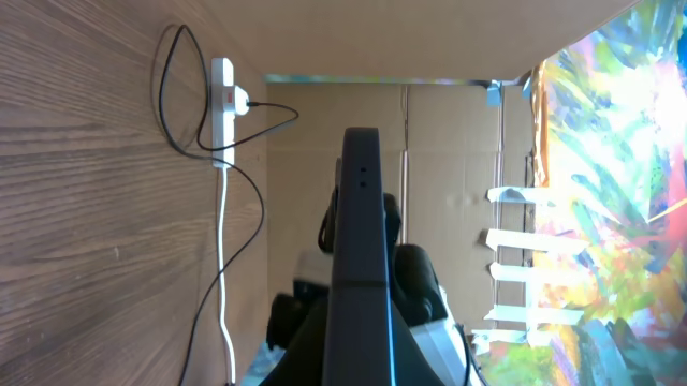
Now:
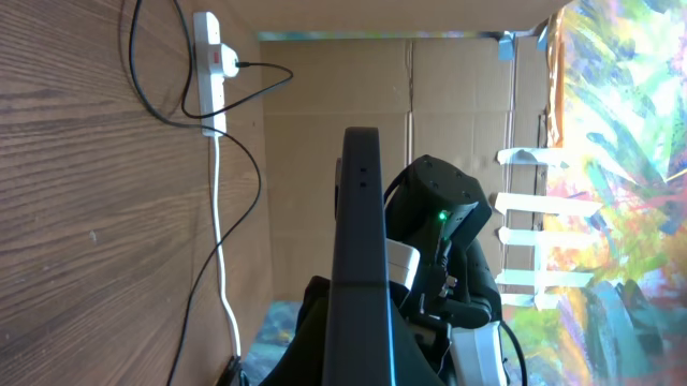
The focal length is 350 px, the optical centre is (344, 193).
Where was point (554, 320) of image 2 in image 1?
[547, 358]
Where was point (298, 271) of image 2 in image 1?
hidden
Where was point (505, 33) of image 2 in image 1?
[492, 82]
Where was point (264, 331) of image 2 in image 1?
[257, 364]
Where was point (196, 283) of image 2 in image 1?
[201, 306]
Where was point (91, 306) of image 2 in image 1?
[109, 316]
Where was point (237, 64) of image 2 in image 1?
[248, 104]
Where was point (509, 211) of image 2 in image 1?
[500, 247]
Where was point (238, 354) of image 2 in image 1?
[233, 381]
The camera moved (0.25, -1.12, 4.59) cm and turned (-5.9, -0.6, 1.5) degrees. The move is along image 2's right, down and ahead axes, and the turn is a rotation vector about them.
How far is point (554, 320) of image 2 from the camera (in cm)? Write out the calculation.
Same point in image 1: (547, 358)
Lens distortion: small
With the camera's turn undone = (547, 358) rotated by (5.9, 0.6, -1.5) degrees = (547, 312)
Disparity in y = 312 - 320 = -8 px, too small to triangulate
Depth by eye ~ 115.8 cm
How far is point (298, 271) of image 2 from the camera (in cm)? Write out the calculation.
Same point in image 1: hidden, so can't triangulate
Depth by eye ~ 113.0 cm
